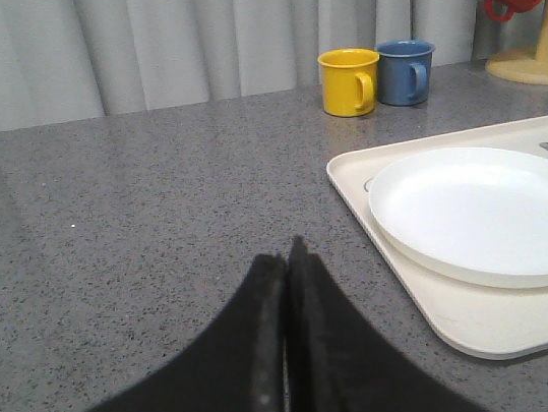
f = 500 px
The distance between the lens and the spot at pixel <229, 386> is 2.7 inches.
In this image, the depth of the spot at pixel <69, 373> is roughly 12.2 inches.
Of the spot at pixel <397, 267> and the spot at pixel <55, 127>, the more remote from the camera is the spot at pixel <55, 127>.
Of the two, the spot at pixel <412, 235> and the spot at pixel <155, 154>, the one nearest the camera is the spot at pixel <412, 235>.
The camera sees the spot at pixel <234, 15> at a depth of 26.3 inches.
The spot at pixel <69, 373> and the spot at pixel <234, 15> are 20.1 inches apart.
